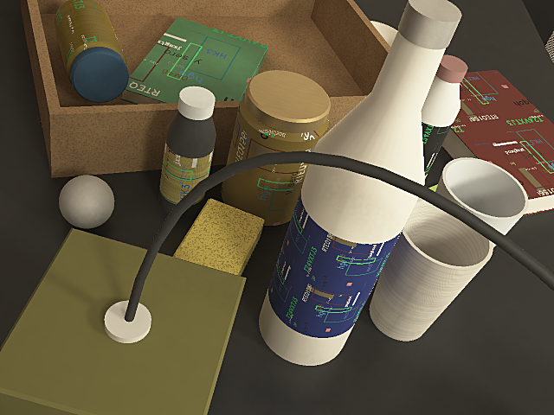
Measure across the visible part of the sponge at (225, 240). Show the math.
Real size ≈ 5.8 cm
Edge pixels: (191, 227), (253, 251)
Size in pixels = √((253 - 191)² + (251 - 227)²) = 66 px
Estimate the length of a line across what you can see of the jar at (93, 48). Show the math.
Real size ≈ 5.7 cm
Edge pixels: (63, 59), (117, 41)
Size in pixels = √((117 - 63)² + (59 - 41)²) = 57 px
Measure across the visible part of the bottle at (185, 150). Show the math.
Real size ≈ 4.2 cm
Edge pixels: (164, 147), (212, 154)
Size in pixels = √((212 - 164)² + (154 - 147)²) = 49 px
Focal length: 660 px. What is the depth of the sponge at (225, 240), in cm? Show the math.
Distance = focal length · real size / size in pixels = 660 · 5.8 / 66 = 58.0 cm
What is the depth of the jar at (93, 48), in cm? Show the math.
Distance = focal length · real size / size in pixels = 660 · 5.7 / 57 = 66.0 cm
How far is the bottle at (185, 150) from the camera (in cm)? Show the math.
Distance = focal length · real size / size in pixels = 660 · 4.2 / 49 = 56.6 cm
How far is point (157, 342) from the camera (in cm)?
40.1
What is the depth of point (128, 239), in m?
0.589
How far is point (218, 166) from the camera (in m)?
0.685
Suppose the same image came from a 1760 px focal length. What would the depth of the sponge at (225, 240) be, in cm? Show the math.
Distance = focal length · real size / size in pixels = 1760 · 5.8 / 66 = 154.7 cm
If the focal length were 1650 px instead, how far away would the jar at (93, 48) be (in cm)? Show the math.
Distance = focal length · real size / size in pixels = 1650 · 5.7 / 57 = 165.0 cm
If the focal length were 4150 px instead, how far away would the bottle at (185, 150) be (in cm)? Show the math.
Distance = focal length · real size / size in pixels = 4150 · 4.2 / 49 = 355.7 cm
